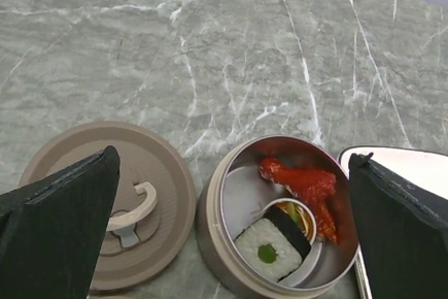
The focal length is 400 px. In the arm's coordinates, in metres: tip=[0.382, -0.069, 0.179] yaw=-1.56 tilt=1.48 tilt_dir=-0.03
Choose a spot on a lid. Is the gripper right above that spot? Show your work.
Lid: at (151, 221)
Where the gripper would land: (153, 255)
Gap right in the picture: about -0.005 m
Gap up in the picture: about 0.021 m
Picture right, in the arm's axes = (cos(yaw), sin(yaw)) = (cos(-1.56), sin(-1.56)) = (0.011, -1.000)
Picture up, in the arm's axes = (-sin(yaw), cos(yaw)) = (1.000, 0.011)
Move = gap right * picture right + gap up * picture up = -0.005 * (0.011, -1.000) + 0.021 * (1.000, 0.011) = (0.021, 0.005) m
Goal = tip + move = (0.382, -0.069) + (0.021, 0.005) = (0.403, -0.064) m
Distance to move = sqrt(0.021^2 + 0.005^2) = 0.022 m
Lined up (within 0.02 m)? 0.022 >= 0.02, so no
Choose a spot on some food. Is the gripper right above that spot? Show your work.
Food: at (273, 244)
Where the gripper would land: (153, 255)
Gap right in the picture: about 0.073 m
Gap up in the picture: about 0.007 m
Picture right, in the arm's axes = (cos(yaw), sin(yaw)) = (cos(-1.56), sin(-1.56)) = (0.011, -1.000)
Picture up, in the arm's axes = (-sin(yaw), cos(yaw)) = (1.000, 0.011)
Move = gap right * picture right + gap up * picture up = 0.073 * (0.011, -1.000) + 0.007 * (1.000, 0.011) = (0.008, -0.073) m
Goal = tip + move = (0.382, -0.069) + (0.008, -0.073) = (0.390, -0.142) m
Distance to move = sqrt(0.008^2 + (-0.073)^2) = 0.073 m
Lined up (within 0.02 m)? 0.073 >= 0.02, so no
